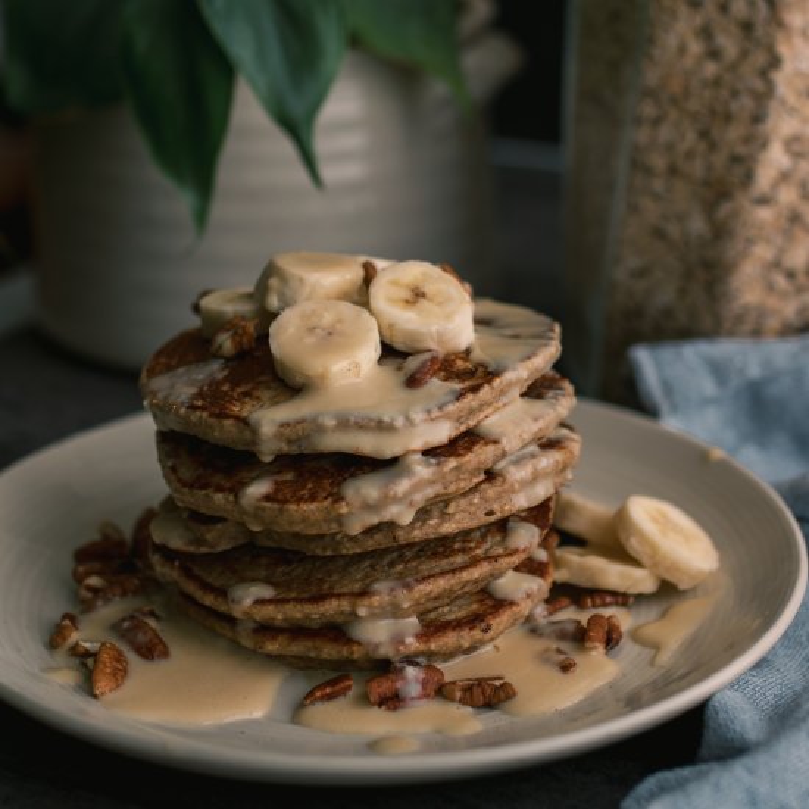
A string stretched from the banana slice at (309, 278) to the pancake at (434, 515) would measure 7.4 cm.
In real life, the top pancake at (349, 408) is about 10.4 cm long.
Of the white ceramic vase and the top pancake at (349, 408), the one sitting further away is the white ceramic vase.
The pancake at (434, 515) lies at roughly 52.8 cm from the camera.
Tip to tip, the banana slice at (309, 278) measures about 2.9 cm.
